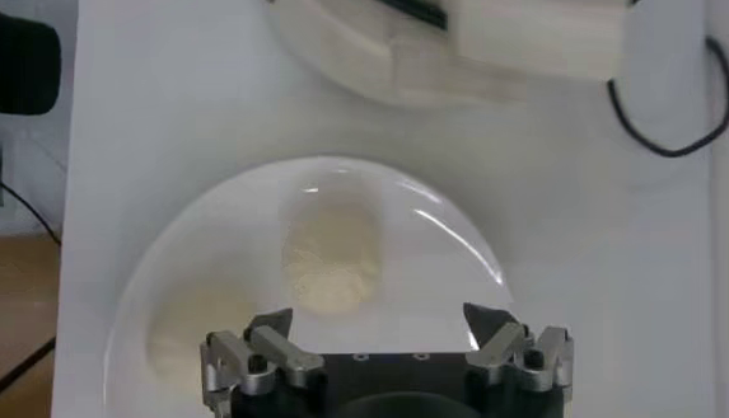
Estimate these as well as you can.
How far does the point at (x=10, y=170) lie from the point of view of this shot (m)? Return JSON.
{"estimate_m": 0.734}
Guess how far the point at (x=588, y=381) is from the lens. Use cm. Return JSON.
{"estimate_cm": 38.0}
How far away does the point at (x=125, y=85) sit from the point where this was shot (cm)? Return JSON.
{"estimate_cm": 32.0}
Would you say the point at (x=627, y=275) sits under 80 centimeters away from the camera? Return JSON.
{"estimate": true}
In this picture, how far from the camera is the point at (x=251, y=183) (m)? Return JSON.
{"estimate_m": 0.310}
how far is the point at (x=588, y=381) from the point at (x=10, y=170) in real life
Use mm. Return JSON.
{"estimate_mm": 934}
